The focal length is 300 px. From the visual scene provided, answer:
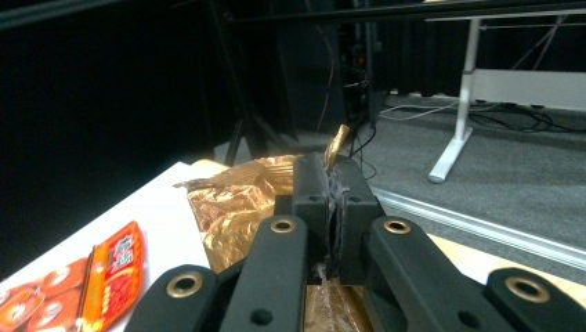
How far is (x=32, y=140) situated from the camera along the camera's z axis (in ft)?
3.258

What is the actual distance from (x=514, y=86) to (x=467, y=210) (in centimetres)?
62.0

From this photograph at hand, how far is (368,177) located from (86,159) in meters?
1.239

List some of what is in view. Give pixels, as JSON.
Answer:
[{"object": "crinkled foil packet", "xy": [237, 208]}]

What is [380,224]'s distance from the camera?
0.071 meters

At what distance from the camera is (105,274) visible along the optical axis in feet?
1.491

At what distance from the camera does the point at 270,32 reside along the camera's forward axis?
1335mm

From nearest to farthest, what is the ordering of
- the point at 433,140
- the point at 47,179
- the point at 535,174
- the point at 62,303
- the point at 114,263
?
the point at 62,303, the point at 114,263, the point at 47,179, the point at 535,174, the point at 433,140

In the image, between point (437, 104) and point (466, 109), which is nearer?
point (466, 109)

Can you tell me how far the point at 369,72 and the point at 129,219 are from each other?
1319 mm

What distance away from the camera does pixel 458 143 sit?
1.562m

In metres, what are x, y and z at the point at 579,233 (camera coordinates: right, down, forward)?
(1.027, 0.242, 1.069)

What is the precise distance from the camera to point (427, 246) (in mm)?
63

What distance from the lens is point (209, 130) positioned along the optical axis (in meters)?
1.628

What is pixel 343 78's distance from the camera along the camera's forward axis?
1.615 meters

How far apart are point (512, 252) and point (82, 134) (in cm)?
157.8

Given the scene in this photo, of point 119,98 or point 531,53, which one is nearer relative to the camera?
point 119,98

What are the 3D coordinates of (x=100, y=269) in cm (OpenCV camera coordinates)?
(-29.8, 16.1, 46.2)
